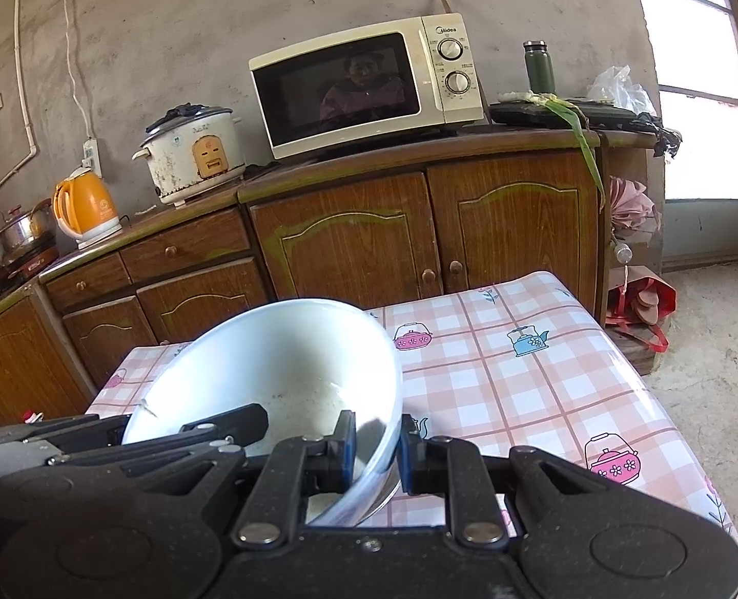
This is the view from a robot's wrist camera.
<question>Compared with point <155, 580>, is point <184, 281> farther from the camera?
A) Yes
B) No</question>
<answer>A</answer>
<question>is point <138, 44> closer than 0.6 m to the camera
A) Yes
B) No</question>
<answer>B</answer>
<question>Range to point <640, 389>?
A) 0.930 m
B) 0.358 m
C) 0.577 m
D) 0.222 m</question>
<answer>B</answer>
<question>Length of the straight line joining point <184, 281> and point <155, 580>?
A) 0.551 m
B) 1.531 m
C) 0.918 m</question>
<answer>C</answer>
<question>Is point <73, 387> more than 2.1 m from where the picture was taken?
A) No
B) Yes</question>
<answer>A</answer>
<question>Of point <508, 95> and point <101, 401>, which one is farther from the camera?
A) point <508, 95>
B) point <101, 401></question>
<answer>A</answer>
